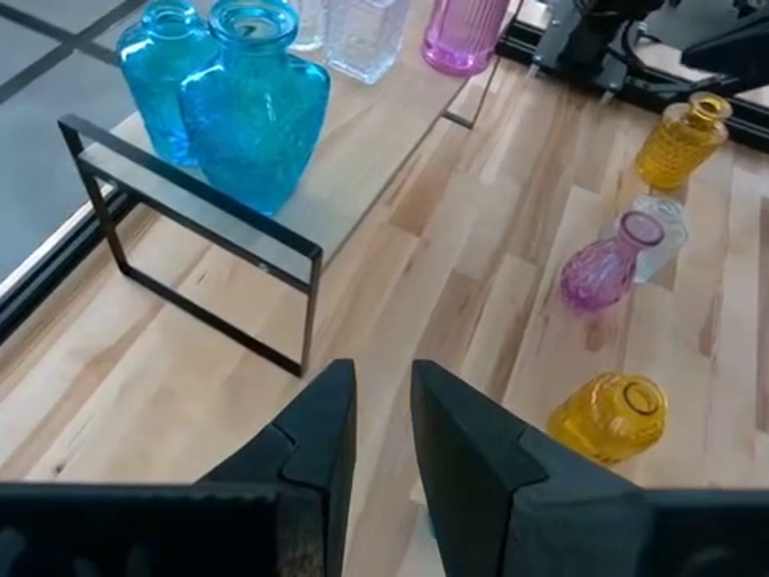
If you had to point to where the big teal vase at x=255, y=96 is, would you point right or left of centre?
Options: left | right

left

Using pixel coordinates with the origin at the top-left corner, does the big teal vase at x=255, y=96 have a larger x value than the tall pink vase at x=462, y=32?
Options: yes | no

no

